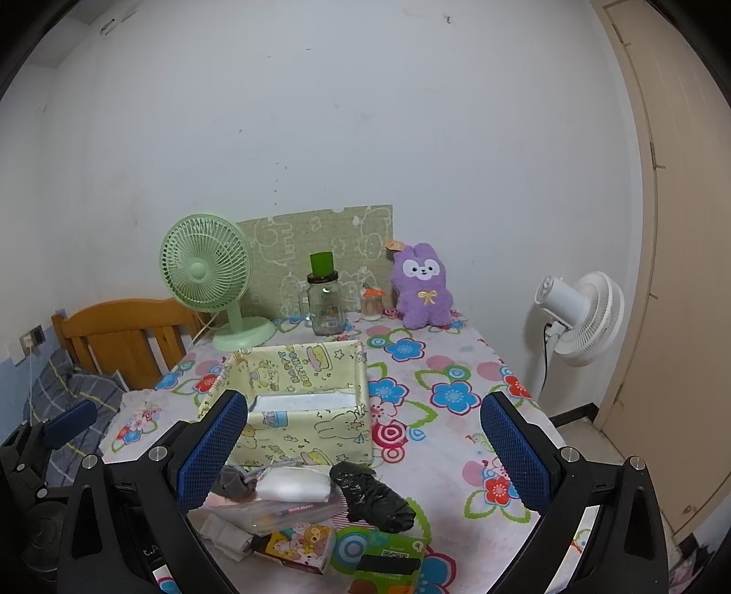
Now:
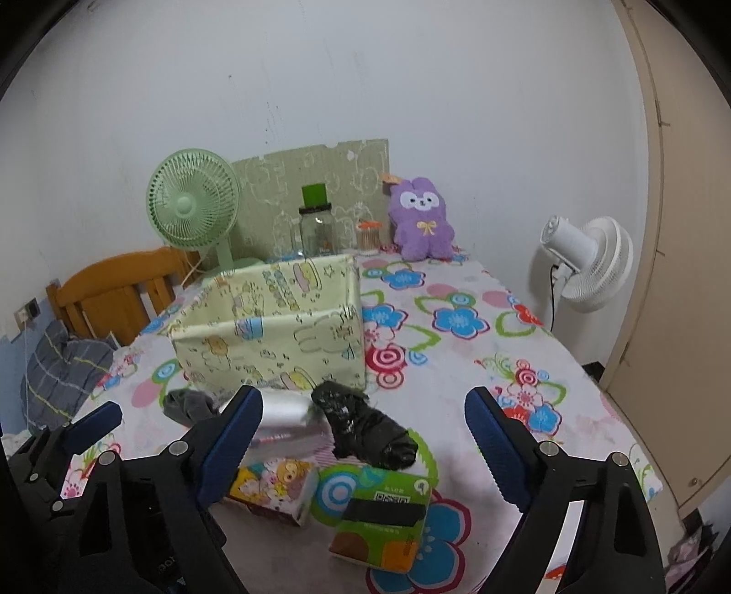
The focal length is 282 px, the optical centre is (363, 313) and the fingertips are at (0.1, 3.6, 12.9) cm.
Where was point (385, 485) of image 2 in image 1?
[390, 545]
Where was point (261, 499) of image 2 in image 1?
[293, 556]
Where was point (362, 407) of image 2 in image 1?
[371, 482]
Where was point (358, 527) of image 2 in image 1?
[369, 576]
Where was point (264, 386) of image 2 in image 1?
[287, 463]
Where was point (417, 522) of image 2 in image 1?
[414, 572]
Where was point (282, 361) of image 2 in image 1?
[303, 443]
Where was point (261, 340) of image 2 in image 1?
[286, 428]
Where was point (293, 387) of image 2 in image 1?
[311, 462]
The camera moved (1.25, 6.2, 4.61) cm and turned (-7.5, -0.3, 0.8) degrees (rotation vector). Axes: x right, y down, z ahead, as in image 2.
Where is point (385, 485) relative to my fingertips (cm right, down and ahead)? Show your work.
Match in image 1: (390, 545)
Lens distortion: too large to triangulate
Depth ~ 16.4 cm
Right of the camera ~ 1.5 cm
Down from the camera ~ 11.6 cm
From the fingertips = (right, down, depth) - fingertips = (1.5, 11.6, 16.4) - (0.1, 3.6, 12.9) = (1.4, 8.0, 3.5) cm
If I closed now, would that point be between the fingertips? no
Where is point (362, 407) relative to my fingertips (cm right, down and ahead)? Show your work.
Match in image 1: (371, 482)
Lens distortion: too large to triangulate
Depth ~ 23.4 cm
Right of the camera ~ -0.1 cm
Down from the camera ~ 8.1 cm
From the fingertips = (right, down, depth) - fingertips = (-0.1, 8.1, 23.4) - (0.1, 3.6, 12.9) = (-0.2, 4.5, 10.5) cm
If I closed now, would that point be between the fingertips? no
